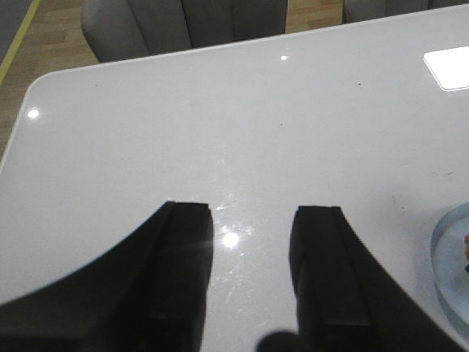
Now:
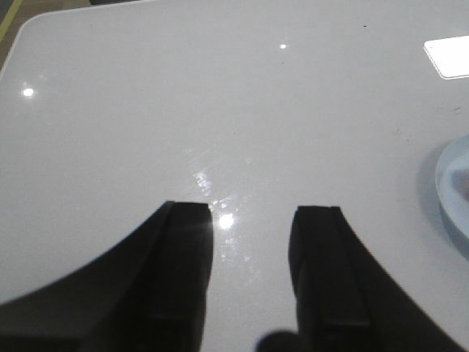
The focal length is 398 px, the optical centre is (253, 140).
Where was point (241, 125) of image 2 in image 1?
[243, 190]
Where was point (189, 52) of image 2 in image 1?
[193, 111]
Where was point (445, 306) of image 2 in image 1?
out of view
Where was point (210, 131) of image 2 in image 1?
[214, 197]
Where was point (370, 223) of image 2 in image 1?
hidden
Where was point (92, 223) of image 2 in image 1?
hidden
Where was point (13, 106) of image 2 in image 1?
[26, 172]
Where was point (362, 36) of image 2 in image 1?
[358, 93]
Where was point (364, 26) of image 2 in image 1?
[360, 83]
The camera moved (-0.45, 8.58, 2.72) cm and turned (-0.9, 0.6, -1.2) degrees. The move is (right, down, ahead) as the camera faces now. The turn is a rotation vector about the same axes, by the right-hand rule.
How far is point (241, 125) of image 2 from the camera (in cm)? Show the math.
Match in image 1: (243, 190)
Lens distortion: small
Without the rotation = (243, 190) rotated by (0.9, -0.6, 1.2) degrees = (238, 183)
Disparity in y = 183 − 125 = 58 px
Pixels from centre = 183 − 140 = 43 px
Depth = (focal length × move down − pixels from centre × move ahead) / disparity = (398 × 8.58 − 43 × 2.72) / 58 = (3414.84 − 116.96) / 58 = 3297.88 / 58 = 56.9 cm
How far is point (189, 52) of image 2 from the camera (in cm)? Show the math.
Match in image 1: (193, 111)
Lens distortion: small
Without the rotation = (193, 111) rotated by (0.9, -0.6, 1.2) degrees = (189, 103)
Disparity in y = 103 − 52 = 51 px
Pixels from centre = 103 − 140 = -37 px
Depth = (focal length × move down − pixels from centre × move ahead) / disparity = (398 × 8.58 − (-37) × 2.72) / 51 = (3414.84 − (-100.64)) / 51 = 3515.48 / 51 = 68.9 cm
